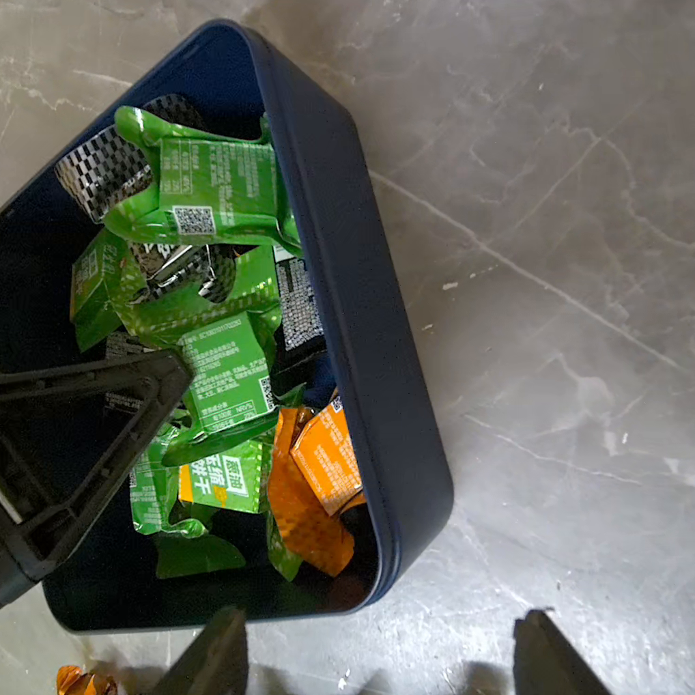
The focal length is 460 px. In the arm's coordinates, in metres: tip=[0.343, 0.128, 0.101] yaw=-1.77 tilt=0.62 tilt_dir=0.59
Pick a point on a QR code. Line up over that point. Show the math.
QR code: at (194, 220)
Going straight down, the gripper lands at: (479, 500)
Offset right in the image ≈ -0.099 m
Offset up in the image ≈ 0.101 m
Image right, in the arm's axes = (cos(yaw), sin(yaw)) = (cos(-1.77), sin(-1.77)) = (-0.198, -0.980)
Image up, in the arm's axes = (-sin(yaw), cos(yaw)) = (0.980, -0.198)
Move = offset right · image right + offset up · image up = -0.099 · (-0.198, -0.980) + 0.101 · (0.980, -0.198) = (0.119, 0.077) m
Goal = tip + move = (0.343, 0.128) + (0.119, 0.077) = (0.462, 0.205) m
Length of the move = √(0.119² + 0.077²) = 0.142 m
Lined up before moving (within 0.02 m)? 0.142 ≥ 0.02, so no
